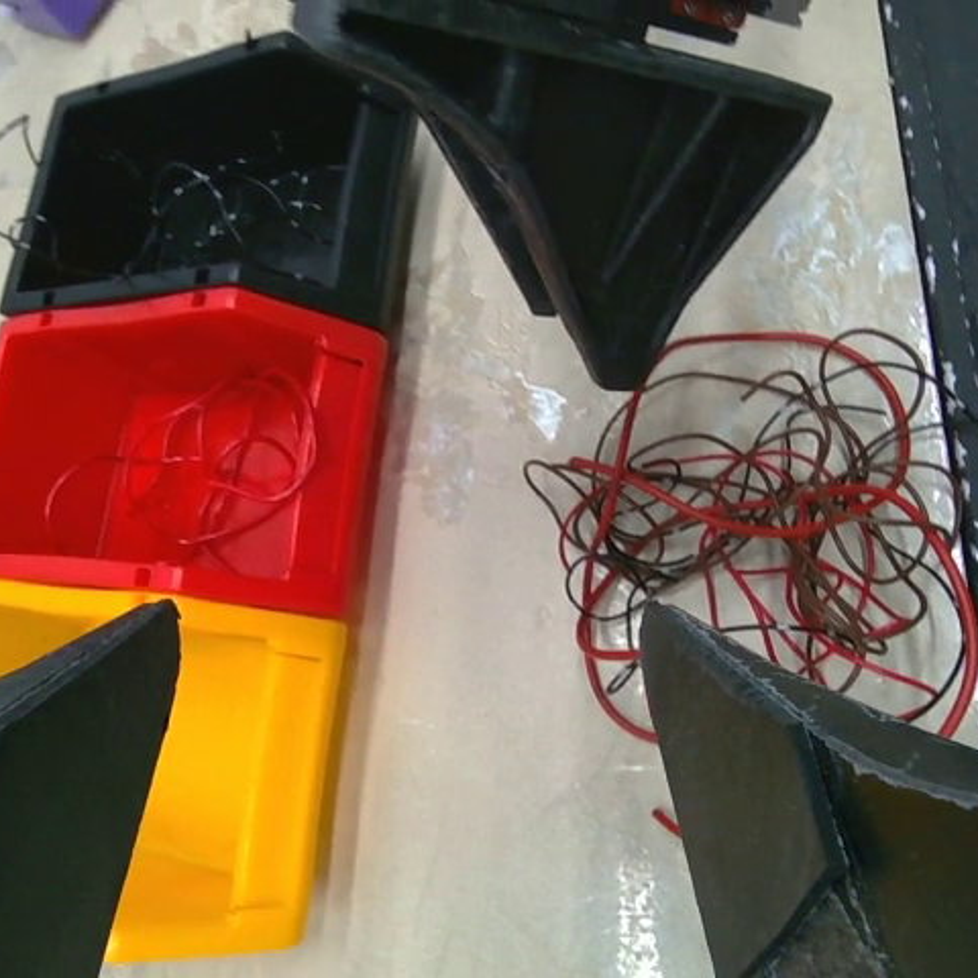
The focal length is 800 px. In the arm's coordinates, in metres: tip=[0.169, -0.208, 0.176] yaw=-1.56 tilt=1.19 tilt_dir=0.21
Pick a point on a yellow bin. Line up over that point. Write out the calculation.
Yellow bin: at (214, 793)
Spot straight below the gripper: (621, 684)
Gap right in the picture ≈ -0.179 m
Gap up in the picture ≈ -0.041 m
Picture right, in the arm's axes = (cos(yaw), sin(yaw)) = (cos(-1.56), sin(-1.56)) = (0.011, -1.000)
Picture up, in the arm's axes = (-sin(yaw), cos(yaw)) = (1.000, 0.011)
Move = gap right · picture right + gap up · picture up = -0.179 · (0.011, -1.000) + (-0.041) · (1.000, 0.011) = (-0.043, 0.179) m
Goal = tip + move = (0.169, -0.208) + (-0.043, 0.179) = (0.126, -0.029) m
Distance to move = √((-0.043)² + 0.179²) = 0.184 m
Lined up already (within 0.02 m)? 0.184 ≥ 0.02, so no
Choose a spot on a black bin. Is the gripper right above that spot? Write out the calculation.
Black bin: at (245, 164)
Spot straight below the gripper: (621, 684)
Gap right in the picture ≈ -0.172 m
Gap up in the picture ≈ 0.268 m
Picture right, in the arm's axes = (cos(yaw), sin(yaw)) = (cos(-1.56), sin(-1.56)) = (0.011, -1.000)
Picture up, in the arm's axes = (-sin(yaw), cos(yaw)) = (1.000, 0.011)
Move = gap right · picture right + gap up · picture up = -0.172 · (0.011, -1.000) + 0.268 · (1.000, 0.011) = (0.266, 0.175) m
Goal = tip + move = (0.169, -0.208) + (0.266, 0.175) = (0.435, -0.033) m
Distance to move = √(0.266² + 0.175²) = 0.318 m
Lined up (within 0.02 m)? 0.318 ≥ 0.02, so no
